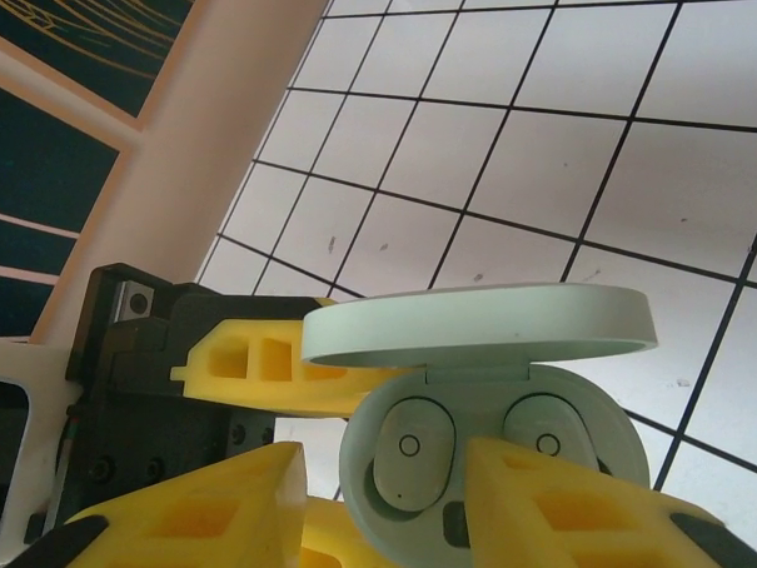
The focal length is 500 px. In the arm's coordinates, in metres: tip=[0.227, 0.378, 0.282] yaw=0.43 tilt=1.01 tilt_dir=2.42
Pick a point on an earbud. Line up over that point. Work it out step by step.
Earbud: at (414, 452)
Going straight down, the gripper lands at: (399, 466)
Gap right in the image: about 0.003 m
Gap up in the image: about 0.003 m
Image right, in the arm's axes = (cos(yaw), sin(yaw)) = (cos(0.43), sin(0.43)) = (0.909, 0.417)
Image up, in the arm's axes = (-sin(yaw), cos(yaw)) = (-0.417, 0.909)
Move = gap right * image right + gap up * image up = 0.003 * (0.909, 0.417) + 0.003 * (-0.417, 0.909) = (0.001, 0.004) m
Goal = tip + move = (0.227, 0.378) + (0.001, 0.004) = (0.228, 0.382) m
Distance to move = sqrt(0.001^2 + 0.004^2) = 0.004 m
Lined up to begin with (within 0.02 m)? 0.004 < 0.02, so yes
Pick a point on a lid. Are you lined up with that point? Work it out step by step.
Lid: at (526, 322)
Going straight down, the gripper lands at: (399, 466)
Gap right in the image: about 0.036 m
Gap up in the image: about 0.016 m
Image right, in the arm's axes = (cos(yaw), sin(yaw)) = (cos(0.43), sin(0.43)) = (0.909, 0.417)
Image up, in the arm's axes = (-sin(yaw), cos(yaw)) = (-0.417, 0.909)
Move = gap right * image right + gap up * image up = 0.036 * (0.909, 0.417) + 0.016 * (-0.417, 0.909) = (0.026, 0.030) m
Goal = tip + move = (0.227, 0.378) + (0.026, 0.030) = (0.253, 0.408) m
Distance to move = sqrt(0.026^2 + 0.030^2) = 0.040 m
Lined up (within 0.02 m)? 0.040 >= 0.02, so no
